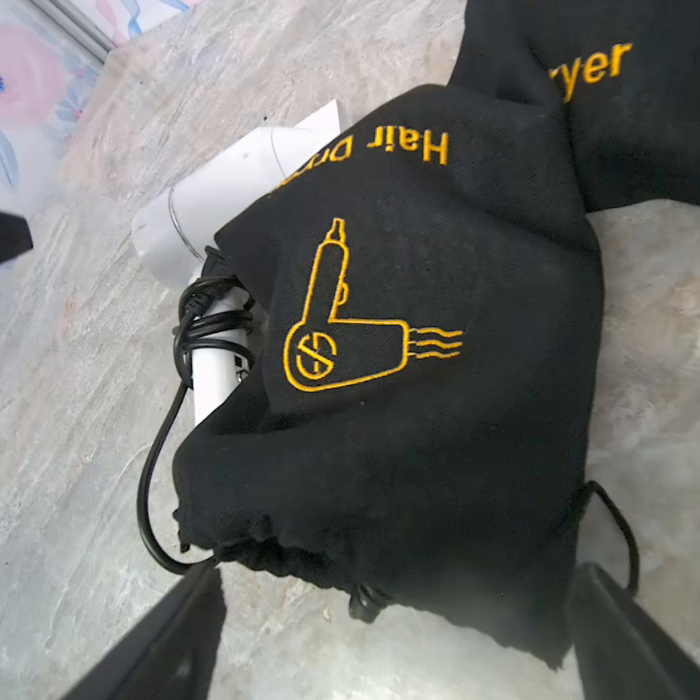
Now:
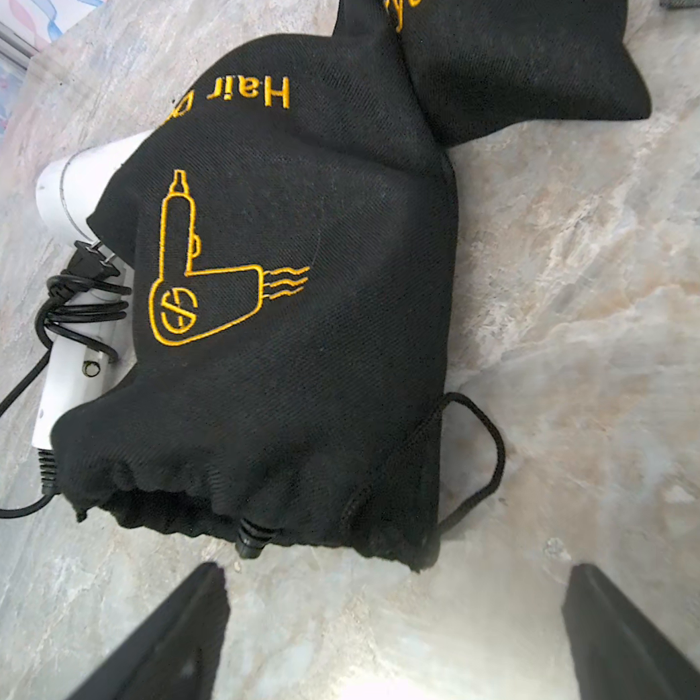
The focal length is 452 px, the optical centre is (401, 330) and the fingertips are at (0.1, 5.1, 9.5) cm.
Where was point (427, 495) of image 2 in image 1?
[565, 586]
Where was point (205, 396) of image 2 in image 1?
[348, 456]
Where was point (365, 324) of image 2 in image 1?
[519, 400]
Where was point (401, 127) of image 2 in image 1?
[558, 197]
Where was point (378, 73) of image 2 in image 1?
[543, 142]
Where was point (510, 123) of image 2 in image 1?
[652, 199]
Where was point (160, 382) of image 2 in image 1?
[298, 432]
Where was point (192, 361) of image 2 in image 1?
[325, 409]
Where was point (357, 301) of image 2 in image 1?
[512, 374]
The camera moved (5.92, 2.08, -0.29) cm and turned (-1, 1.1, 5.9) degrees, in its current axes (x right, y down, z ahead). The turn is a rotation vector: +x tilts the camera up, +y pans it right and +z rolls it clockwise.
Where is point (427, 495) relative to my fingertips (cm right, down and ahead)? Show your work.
Same point in image 1: (565, 586)
Lens distortion: small
Without the rotation = (565, 586) rotated by (1, -1.1, -5.9) degrees = (578, 557)
Disparity in x = 578 − 427 = 151 px
Pixels from centre = 578 − 401 = 177 px
Depth = (focal length × move right − pixels from centre × move ahead) / disparity = (452 × 5.92 − 177 × (-0.29)) / 151 = (2675.84 − (-51.33)) / 151 = 2727.17 / 151 = 18.1 cm
Right of the camera ≈ 1.0 cm
Down from the camera ≈ 6.2 cm
Offset = (right, down, depth) − fingertips = (1.0, 6.2, 18.1) − (0.1, 5.1, 9.5) = (0.9, 1.1, 8.6) cm
Between the fingers? no
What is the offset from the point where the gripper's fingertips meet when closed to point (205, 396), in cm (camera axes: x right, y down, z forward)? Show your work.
Same point in image 1: (348, 456)
Lens distortion: small
Without the rotation = (348, 456) rotated by (1, -1.1, -5.9) degrees = (352, 453)
Disparity in x = 352 − 205 = 147 px
Pixels from centre = 352 − 401 = -49 px
Depth = (focal length × move right − pixels from centre × move ahead) / disparity = (452 × 5.92 − (-49) × (-0.29)) / 147 = (2675.84 − 14.21) / 147 = 2661.63 / 147 = 18.1 cm
Right of the camera ≈ -7.9 cm
Down from the camera ≈ 2.5 cm
Offset = (right, down, depth) − fingertips = (-7.9, 2.5, 18.1) − (0.1, 5.1, 9.5) = (-8.0, -2.6, 8.6) cm
Between the fingers? no
